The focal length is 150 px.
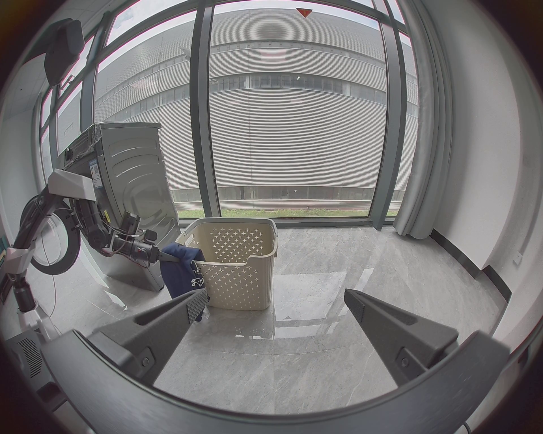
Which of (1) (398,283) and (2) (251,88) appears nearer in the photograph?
(1) (398,283)

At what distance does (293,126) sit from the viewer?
38.37 inches

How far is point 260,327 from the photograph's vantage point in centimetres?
52.6

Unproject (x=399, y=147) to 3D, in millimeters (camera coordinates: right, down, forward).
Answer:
(990, -536, 853)

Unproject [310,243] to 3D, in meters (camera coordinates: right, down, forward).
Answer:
(0.288, 0.196, 1.058)

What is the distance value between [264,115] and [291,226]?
2.989 ft

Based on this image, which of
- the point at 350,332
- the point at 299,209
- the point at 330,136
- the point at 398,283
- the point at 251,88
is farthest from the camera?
the point at 299,209

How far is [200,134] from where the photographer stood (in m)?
0.843

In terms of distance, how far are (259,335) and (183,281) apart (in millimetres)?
368

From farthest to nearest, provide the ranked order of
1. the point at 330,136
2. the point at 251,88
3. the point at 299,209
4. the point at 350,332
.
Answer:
the point at 299,209
the point at 330,136
the point at 251,88
the point at 350,332

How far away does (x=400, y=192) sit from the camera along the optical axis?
1110mm

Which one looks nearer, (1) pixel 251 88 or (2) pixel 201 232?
(2) pixel 201 232

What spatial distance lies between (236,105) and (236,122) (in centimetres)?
13.0

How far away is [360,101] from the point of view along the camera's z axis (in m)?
0.854

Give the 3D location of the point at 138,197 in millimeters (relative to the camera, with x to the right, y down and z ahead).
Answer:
(-605, -85, 517)

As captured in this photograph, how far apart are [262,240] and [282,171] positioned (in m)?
0.664

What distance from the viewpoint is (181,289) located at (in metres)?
0.425

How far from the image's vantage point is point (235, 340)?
471mm

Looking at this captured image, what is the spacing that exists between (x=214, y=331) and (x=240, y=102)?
1370 mm

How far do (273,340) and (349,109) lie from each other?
4.967 feet

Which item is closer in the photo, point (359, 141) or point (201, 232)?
point (201, 232)

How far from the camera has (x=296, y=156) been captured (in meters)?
1.081

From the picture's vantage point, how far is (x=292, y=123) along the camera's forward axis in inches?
38.05
